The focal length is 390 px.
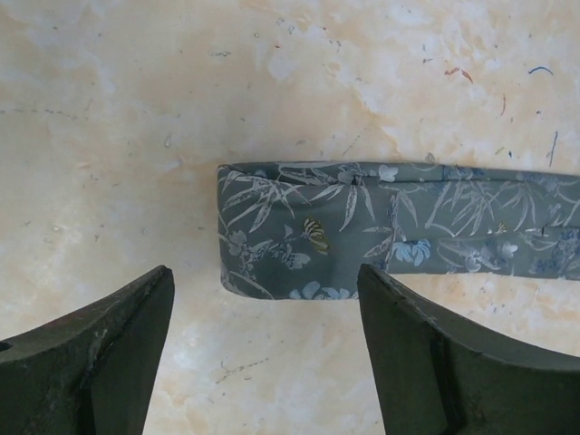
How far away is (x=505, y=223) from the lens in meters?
0.26

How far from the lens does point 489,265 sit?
263mm

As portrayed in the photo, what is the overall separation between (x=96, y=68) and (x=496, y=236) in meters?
0.25

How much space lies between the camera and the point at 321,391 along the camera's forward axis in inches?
9.53

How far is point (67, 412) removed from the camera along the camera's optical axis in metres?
0.07

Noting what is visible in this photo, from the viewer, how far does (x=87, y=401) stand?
7.8cm

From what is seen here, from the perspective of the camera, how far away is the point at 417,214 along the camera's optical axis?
233 millimetres

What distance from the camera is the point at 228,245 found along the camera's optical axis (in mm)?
175

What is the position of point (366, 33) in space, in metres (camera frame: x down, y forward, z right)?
(-0.103, 0.221, 0.043)

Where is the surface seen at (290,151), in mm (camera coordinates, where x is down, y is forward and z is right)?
(-36, 215, 0)

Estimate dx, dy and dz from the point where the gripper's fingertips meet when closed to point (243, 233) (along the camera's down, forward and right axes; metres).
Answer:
(-0.015, 0.021, -0.011)

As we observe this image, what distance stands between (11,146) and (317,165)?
148 mm

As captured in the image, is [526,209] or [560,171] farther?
[560,171]

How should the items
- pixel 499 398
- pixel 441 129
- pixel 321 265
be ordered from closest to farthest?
pixel 499 398, pixel 321 265, pixel 441 129

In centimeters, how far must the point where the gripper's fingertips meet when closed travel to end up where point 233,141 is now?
8.5

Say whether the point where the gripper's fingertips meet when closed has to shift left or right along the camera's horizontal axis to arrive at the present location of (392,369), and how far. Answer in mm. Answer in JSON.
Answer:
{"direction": "right", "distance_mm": 38}

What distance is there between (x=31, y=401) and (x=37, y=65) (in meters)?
0.17

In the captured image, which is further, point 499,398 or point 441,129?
point 441,129

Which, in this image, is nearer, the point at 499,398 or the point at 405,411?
the point at 499,398

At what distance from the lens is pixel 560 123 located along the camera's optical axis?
0.911 feet

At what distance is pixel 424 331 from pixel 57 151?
0.571 feet

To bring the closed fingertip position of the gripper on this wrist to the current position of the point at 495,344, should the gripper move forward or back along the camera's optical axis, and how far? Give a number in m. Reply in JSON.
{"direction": "back", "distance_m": 0.069}

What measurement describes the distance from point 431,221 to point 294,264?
0.359ft

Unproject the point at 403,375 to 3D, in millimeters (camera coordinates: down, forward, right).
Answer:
(41, 102, 29)

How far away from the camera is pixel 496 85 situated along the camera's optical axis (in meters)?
0.26

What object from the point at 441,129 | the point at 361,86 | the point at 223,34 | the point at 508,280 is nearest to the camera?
the point at 223,34

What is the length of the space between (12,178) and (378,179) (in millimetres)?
184
